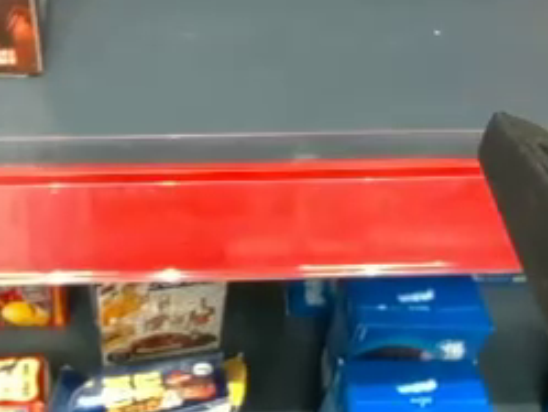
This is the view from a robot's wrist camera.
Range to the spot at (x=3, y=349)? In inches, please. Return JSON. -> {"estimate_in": 23.0}
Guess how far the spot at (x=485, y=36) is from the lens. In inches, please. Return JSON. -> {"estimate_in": 11.5}
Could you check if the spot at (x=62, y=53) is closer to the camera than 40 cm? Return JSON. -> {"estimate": true}
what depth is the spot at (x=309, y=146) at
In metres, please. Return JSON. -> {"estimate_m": 0.242}
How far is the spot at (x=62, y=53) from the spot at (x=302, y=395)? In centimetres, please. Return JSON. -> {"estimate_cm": 41.9}
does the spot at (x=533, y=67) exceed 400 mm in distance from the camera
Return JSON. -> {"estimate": false}
